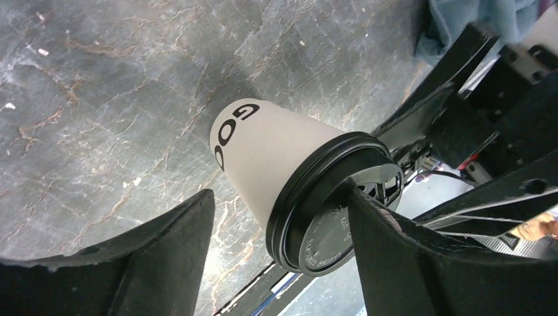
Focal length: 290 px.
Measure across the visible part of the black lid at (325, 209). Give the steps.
Real size ≈ 8.1 cm
Edge pixels: (282, 265), (378, 142)
Apparent size = √((378 - 282)² + (265 - 142)²) = 156 px
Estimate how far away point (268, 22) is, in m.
0.202
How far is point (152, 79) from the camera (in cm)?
17.3
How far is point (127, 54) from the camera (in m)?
0.159
